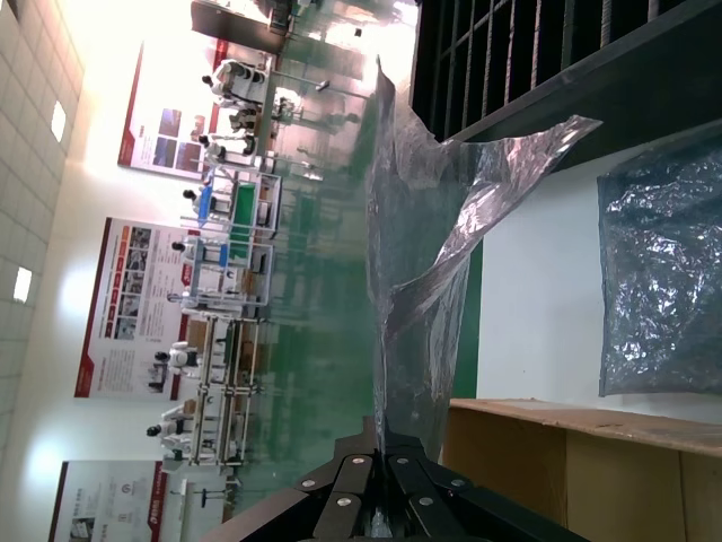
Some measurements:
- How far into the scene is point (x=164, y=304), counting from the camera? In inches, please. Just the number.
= 241.5
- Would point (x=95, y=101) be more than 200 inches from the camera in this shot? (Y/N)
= Y
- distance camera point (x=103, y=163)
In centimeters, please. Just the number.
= 607.6
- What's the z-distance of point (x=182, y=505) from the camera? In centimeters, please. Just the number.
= 605.0
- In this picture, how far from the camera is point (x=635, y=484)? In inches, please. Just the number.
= 15.8
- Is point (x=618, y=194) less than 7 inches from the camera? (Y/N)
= N
